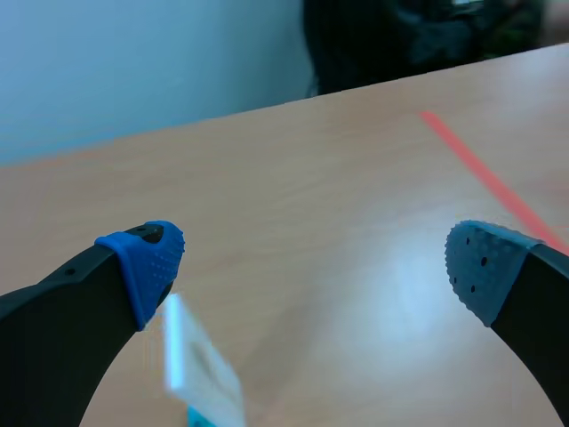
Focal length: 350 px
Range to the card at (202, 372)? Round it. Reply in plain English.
Close to 0.20 metres.
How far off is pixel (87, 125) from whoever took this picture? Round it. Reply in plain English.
I'd estimate 0.67 metres.
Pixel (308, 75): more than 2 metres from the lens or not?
no
